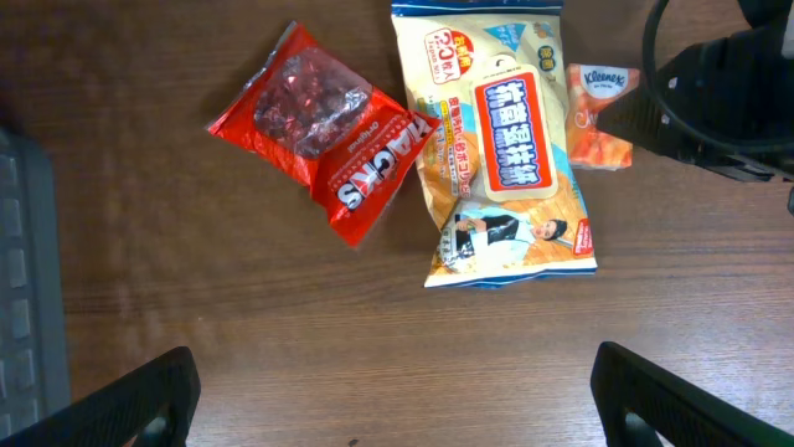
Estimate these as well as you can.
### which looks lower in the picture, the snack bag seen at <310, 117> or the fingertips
The fingertips

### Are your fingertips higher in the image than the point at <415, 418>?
Yes

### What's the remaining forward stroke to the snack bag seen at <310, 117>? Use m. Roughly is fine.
0.23 m

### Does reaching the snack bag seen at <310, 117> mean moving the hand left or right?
Left

